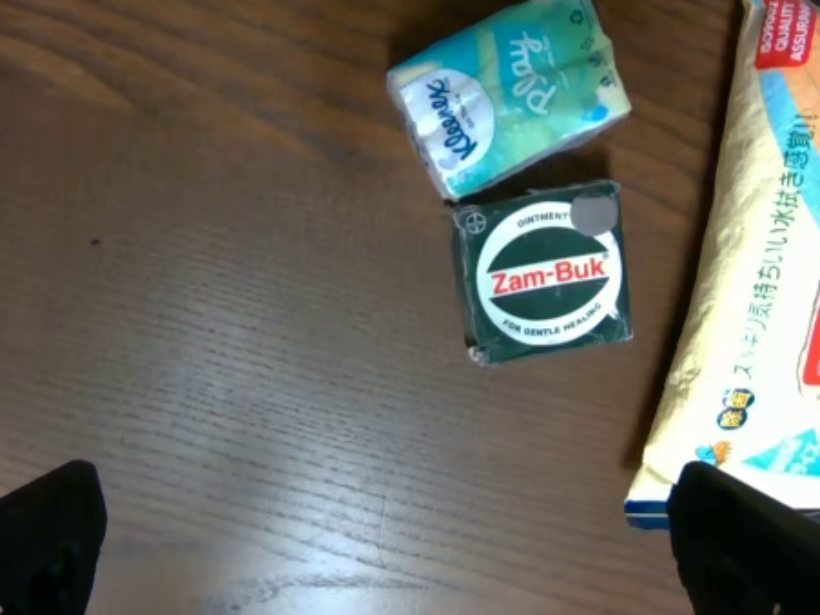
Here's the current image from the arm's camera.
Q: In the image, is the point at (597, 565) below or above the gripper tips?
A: below
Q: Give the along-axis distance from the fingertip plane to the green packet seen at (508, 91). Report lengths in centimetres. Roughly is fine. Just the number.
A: 14
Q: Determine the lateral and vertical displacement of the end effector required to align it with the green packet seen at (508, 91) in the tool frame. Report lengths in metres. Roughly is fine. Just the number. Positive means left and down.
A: [-0.04, -0.04]
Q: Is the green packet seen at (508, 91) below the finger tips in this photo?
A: no
